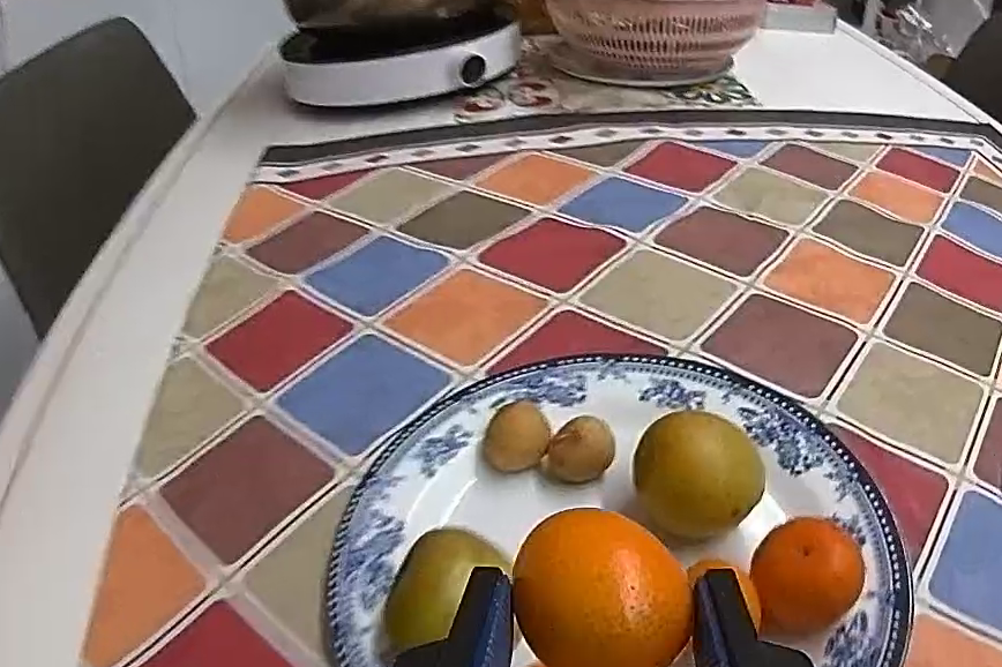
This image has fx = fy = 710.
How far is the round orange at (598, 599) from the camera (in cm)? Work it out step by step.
Real size ~ 2.8 cm
Opposite edges: (545, 664), (652, 535)
Apparent size = sqrt((652 - 545)**2 + (664 - 535)**2) = 168 px
Depth = focal length * real size / apparent size = 710 * 2.8 / 168 = 11.8 cm
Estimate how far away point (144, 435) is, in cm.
31.1
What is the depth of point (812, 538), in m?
0.234
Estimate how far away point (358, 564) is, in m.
0.252
